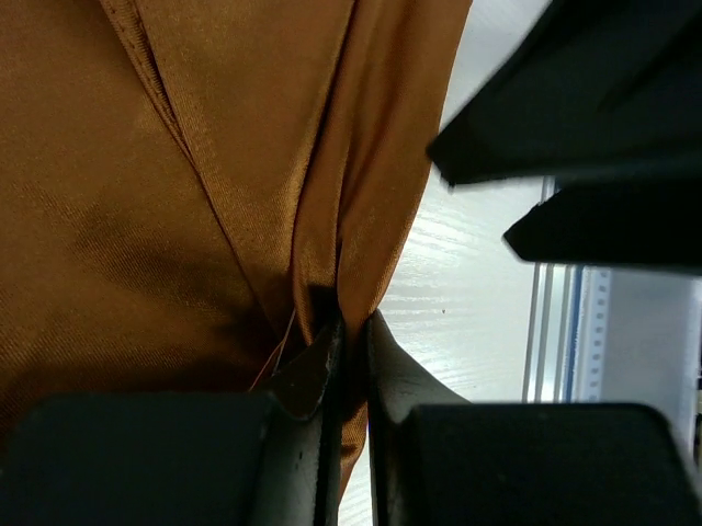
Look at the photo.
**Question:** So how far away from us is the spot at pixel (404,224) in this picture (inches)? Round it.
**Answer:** 6 in

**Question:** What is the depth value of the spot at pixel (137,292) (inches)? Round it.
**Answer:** 4 in

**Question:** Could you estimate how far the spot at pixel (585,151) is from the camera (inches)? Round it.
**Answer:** 3 in

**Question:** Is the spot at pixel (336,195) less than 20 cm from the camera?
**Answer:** Yes

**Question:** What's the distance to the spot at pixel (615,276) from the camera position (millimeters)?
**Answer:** 360 mm

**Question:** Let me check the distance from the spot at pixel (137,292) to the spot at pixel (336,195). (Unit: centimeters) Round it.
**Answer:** 7 cm

